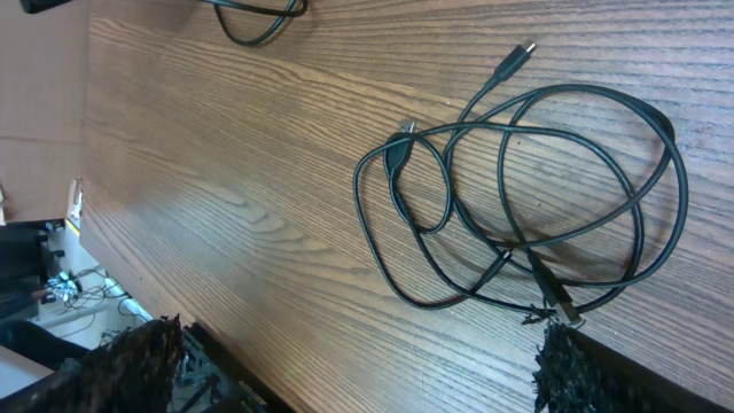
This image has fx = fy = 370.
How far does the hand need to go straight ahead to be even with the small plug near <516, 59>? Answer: 199 mm more.
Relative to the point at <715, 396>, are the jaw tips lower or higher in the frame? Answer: The jaw tips are higher in the frame.
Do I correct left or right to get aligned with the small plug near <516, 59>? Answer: It's right for the small plug near <516, 59>.
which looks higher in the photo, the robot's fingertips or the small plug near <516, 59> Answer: In the photo, the small plug near <516, 59> appears higher than the robot's fingertips.
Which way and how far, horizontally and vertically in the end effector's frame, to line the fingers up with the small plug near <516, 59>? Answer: You'd move 103 mm to the right and 57 mm up.
